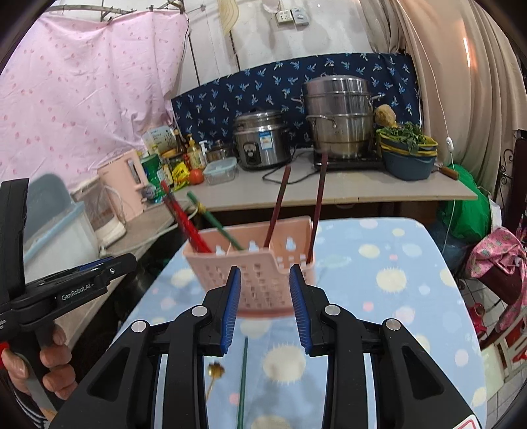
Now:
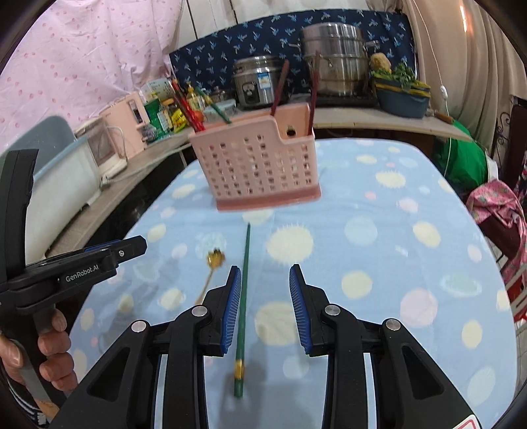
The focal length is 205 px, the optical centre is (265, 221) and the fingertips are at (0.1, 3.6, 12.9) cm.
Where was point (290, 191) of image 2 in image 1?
[287, 307]
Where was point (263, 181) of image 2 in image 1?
[260, 299]
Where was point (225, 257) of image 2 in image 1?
[225, 370]
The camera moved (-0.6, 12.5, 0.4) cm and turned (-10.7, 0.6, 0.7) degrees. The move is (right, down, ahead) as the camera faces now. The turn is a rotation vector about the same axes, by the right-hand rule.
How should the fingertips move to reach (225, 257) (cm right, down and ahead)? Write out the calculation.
In image 1: (225, 370)
Lens distortion: too large to triangulate
Depth by eye ≈ 27.8 cm
Right of the camera = (x - centre x) * depth / focal length = (225 - 265) * 27.8 / 205 = -5.4 cm
Down from the camera = (y - centre y) * depth / focal length = (257 - 221) * 27.8 / 205 = 4.9 cm
Offset = (right, down, depth) - fingertips = (-5.4, 4.9, 27.8) - (0.1, 3.6, 12.9) = (-5.5, 1.3, 14.9) cm
If I closed now, would that point be between the fingertips? no
